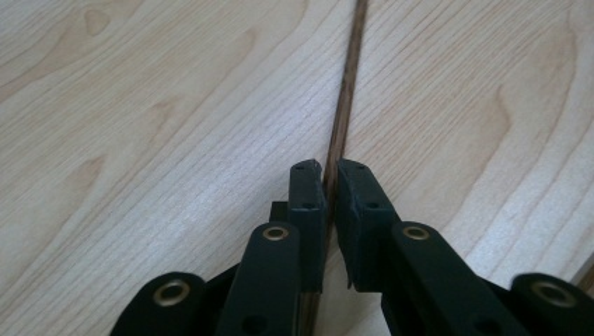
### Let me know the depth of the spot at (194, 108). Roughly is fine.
~0.13 metres

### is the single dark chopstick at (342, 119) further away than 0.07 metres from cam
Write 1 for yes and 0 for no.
1

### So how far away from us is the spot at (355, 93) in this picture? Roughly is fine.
~0.13 metres

